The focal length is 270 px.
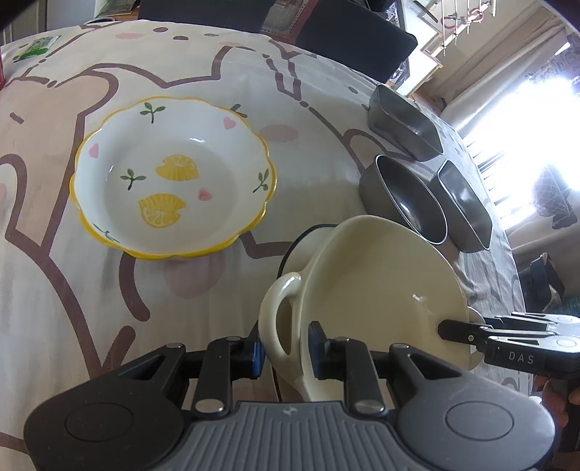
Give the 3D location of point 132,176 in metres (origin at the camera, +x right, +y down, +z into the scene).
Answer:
(-0.123, -0.070, 0.180)

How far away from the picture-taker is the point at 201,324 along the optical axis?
176 mm

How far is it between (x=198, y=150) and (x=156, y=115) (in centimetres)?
5.1

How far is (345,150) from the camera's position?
30.8cm

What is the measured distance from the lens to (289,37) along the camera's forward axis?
1.380m

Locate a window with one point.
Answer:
[544, 109]

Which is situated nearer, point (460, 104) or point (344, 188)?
point (344, 188)

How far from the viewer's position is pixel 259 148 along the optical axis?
0.648 ft

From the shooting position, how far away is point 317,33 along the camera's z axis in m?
0.658

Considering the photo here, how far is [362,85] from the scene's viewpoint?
0.413m

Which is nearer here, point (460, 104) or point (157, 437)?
point (157, 437)

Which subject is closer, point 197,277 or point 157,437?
point 157,437

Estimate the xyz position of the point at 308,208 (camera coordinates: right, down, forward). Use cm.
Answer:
(1.8, -5.2, 25.0)

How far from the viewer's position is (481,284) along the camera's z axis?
1.140ft

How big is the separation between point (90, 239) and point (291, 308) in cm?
15.4

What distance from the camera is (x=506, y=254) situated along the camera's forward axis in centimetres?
44.4

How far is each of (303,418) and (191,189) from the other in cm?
18.9

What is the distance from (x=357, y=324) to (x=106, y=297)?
0.185m
